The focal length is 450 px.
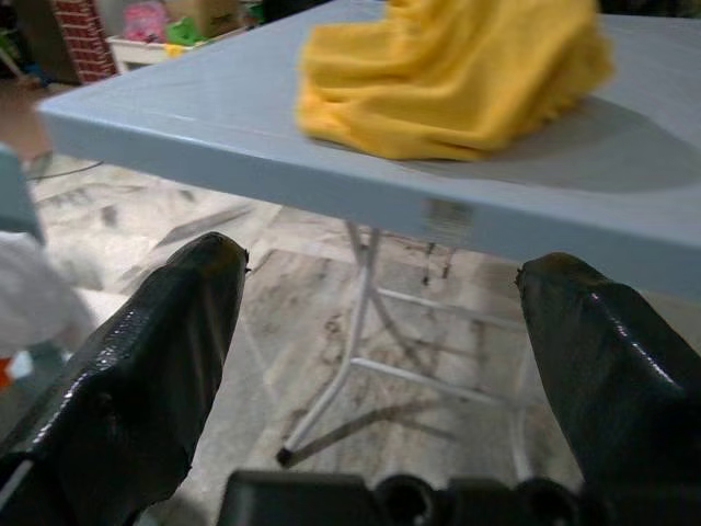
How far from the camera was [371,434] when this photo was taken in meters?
0.989

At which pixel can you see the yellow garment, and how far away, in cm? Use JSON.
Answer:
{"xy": [448, 77], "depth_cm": 32.3}

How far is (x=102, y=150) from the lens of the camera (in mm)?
405

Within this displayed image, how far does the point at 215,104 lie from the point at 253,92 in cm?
5.0

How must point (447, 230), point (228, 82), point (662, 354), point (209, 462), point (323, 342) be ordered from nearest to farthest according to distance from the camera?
point (662, 354) → point (447, 230) → point (228, 82) → point (209, 462) → point (323, 342)

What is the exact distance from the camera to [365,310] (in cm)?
92.5

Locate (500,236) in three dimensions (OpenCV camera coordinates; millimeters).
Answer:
(100, -17, 299)

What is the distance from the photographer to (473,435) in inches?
38.72

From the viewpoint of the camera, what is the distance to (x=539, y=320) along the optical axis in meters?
0.093

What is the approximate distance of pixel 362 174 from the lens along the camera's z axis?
317 mm

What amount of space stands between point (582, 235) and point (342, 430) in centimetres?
83.1

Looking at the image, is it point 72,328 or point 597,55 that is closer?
point 597,55

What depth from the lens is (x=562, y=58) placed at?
11.98 inches

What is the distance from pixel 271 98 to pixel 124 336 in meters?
0.430

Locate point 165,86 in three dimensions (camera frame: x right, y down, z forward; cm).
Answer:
(-19.8, -18.8, 47.9)

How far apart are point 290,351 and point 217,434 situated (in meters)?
0.270

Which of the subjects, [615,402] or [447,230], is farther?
[447,230]

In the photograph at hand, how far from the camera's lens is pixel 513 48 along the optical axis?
1.024 feet
